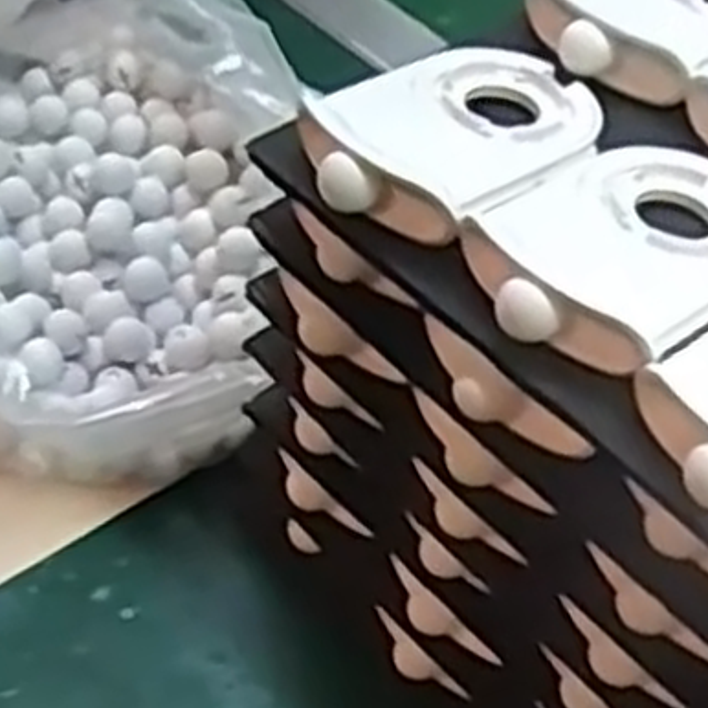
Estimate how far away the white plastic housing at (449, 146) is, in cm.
36.6
